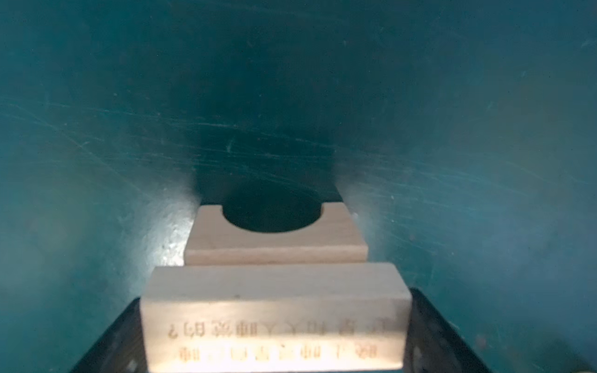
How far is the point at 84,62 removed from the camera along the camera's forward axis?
9.8cm

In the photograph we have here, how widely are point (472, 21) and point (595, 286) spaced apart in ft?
0.427

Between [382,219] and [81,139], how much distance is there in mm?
123

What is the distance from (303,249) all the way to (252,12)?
76 mm

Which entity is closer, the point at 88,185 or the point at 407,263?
the point at 88,185

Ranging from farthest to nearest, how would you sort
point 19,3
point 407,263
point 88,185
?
point 407,263
point 88,185
point 19,3

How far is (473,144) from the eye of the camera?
0.131 meters

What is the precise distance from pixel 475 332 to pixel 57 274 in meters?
0.189

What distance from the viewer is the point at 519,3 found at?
0.366 feet

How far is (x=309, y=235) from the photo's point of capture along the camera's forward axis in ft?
0.356

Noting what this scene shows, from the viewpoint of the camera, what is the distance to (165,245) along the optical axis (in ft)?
0.426

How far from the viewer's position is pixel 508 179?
139 mm

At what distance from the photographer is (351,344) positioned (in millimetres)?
92

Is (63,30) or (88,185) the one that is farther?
(88,185)

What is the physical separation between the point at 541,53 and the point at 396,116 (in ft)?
0.184

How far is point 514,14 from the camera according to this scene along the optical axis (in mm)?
113

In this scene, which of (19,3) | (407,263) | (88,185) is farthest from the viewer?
(407,263)

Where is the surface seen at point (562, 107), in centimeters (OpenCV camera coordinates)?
(10.0, -2.9, 12.9)

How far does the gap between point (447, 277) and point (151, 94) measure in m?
0.144

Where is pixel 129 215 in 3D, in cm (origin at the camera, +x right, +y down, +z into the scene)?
(-6.9, 1.1, 12.3)

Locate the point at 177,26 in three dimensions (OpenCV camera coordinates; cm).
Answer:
(-4.2, -5.2, 9.8)

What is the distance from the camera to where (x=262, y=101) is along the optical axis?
0.112 metres
